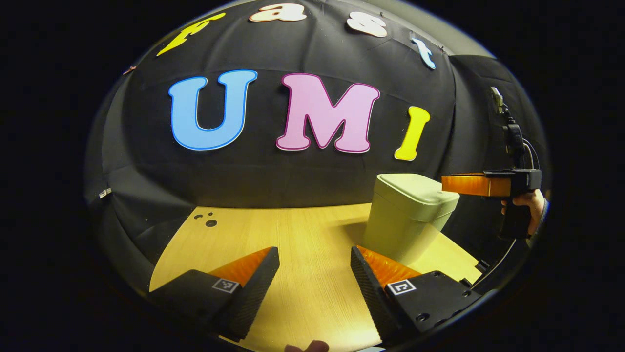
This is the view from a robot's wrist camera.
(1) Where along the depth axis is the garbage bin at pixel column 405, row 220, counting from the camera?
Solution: roughly 29.0 cm
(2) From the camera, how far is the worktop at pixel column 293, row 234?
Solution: roughly 54.0 cm
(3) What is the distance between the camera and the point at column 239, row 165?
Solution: roughly 51.5 cm
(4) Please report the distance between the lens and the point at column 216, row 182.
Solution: roughly 53.5 cm
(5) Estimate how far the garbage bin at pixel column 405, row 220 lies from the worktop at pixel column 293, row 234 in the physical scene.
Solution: roughly 39.4 cm
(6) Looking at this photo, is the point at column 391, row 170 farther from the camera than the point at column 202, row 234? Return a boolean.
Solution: true
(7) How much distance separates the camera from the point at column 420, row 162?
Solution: roughly 67.9 cm
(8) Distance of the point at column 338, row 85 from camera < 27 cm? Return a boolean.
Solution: false
